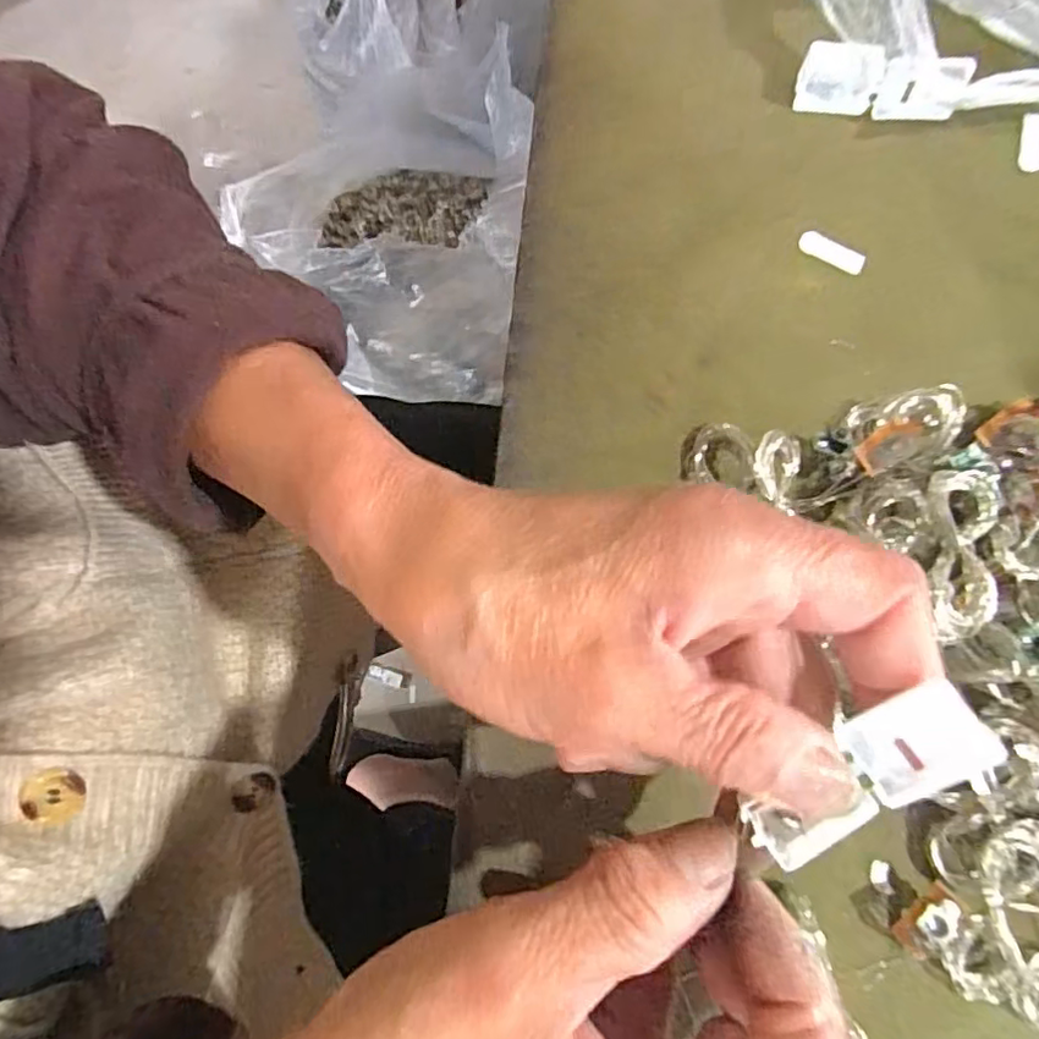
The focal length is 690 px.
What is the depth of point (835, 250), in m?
0.235
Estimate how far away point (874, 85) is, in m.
0.237
